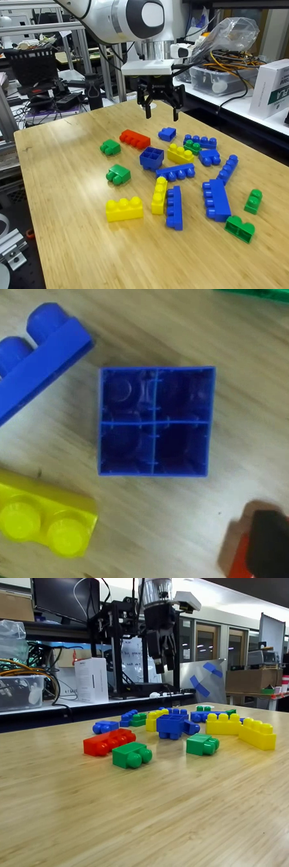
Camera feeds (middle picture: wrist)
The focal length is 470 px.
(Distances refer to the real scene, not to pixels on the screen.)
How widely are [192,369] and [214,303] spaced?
7.5 centimetres

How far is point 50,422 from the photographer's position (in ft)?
1.09

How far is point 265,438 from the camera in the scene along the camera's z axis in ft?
1.16

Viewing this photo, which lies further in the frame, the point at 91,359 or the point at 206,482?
the point at 206,482

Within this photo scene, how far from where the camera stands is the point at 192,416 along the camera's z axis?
29.6 cm

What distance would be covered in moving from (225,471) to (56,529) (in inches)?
5.17

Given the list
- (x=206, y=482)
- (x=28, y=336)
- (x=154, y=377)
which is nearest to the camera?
(x=154, y=377)

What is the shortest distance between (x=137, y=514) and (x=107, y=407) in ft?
0.31

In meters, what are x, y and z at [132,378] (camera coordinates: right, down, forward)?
(-0.008, -0.033, 0.296)

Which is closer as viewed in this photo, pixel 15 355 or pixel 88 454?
pixel 15 355

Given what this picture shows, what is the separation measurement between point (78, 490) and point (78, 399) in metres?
0.07

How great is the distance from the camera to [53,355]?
0.972 feet

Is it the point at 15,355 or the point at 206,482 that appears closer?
the point at 15,355

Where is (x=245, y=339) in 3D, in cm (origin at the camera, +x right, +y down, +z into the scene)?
(6.3, -6.1, 33.9)

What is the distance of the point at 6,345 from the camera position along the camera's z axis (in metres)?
0.30

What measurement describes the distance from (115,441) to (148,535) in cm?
8.8

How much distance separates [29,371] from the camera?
296 mm

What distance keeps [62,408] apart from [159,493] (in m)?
0.09

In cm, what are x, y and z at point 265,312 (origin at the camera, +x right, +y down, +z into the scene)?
(7.5, -7.8, 33.8)

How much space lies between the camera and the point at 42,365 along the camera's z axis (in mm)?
297

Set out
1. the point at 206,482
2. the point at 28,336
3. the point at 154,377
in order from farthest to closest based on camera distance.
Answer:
the point at 206,482 > the point at 28,336 > the point at 154,377

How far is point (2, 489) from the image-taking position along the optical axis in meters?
0.30

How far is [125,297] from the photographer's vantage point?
32.6 centimetres
